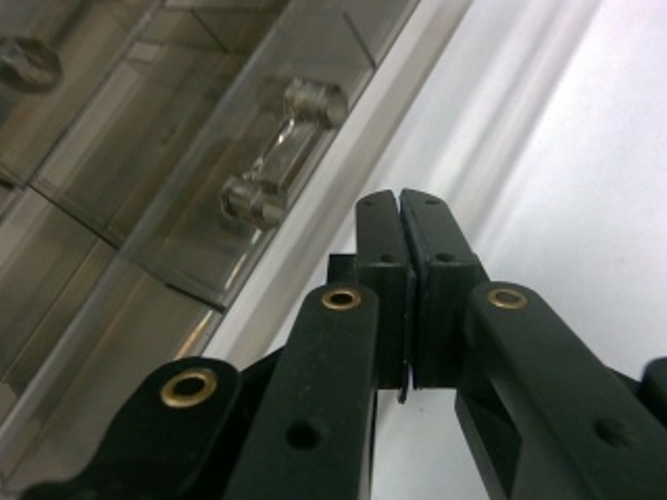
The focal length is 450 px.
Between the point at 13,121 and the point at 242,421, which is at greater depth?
Farther: the point at 13,121
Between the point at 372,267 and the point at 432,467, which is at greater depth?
Farther: the point at 432,467
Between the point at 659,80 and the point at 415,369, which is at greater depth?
Farther: the point at 659,80
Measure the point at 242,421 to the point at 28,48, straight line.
Approximately 9.0 centimetres.
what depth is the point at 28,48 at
Roughly 9.8 centimetres.
